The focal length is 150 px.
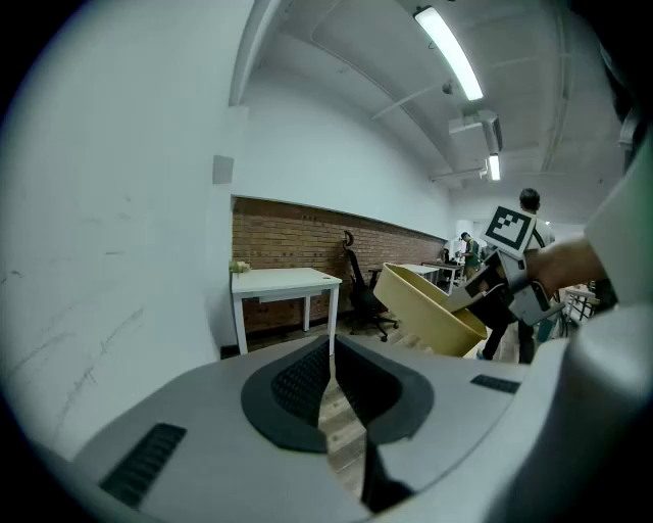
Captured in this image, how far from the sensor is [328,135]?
1.510 meters

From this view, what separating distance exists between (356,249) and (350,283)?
0.478 meters

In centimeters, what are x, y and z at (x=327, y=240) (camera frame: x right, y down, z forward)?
(-2.4, -24.6, 183.7)

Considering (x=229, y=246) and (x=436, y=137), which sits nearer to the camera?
(x=229, y=246)

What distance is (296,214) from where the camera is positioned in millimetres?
1592

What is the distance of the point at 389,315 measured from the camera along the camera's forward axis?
216.6 centimetres

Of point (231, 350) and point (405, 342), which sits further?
point (405, 342)

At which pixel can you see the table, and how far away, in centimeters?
[282, 282], 106.5 centimeters

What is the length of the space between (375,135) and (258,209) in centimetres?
207.9

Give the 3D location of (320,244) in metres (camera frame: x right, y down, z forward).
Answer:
(-0.095, -0.192, 1.799)

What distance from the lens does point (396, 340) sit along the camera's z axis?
61.57 inches

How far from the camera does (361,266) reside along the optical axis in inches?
86.78

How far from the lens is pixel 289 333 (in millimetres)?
1626

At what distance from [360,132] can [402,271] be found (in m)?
2.379

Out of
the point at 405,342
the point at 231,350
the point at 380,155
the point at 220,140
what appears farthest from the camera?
the point at 380,155

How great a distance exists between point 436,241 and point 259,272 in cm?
437.6

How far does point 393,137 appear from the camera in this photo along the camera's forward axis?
2.160 m

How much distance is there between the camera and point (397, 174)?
2.282 metres
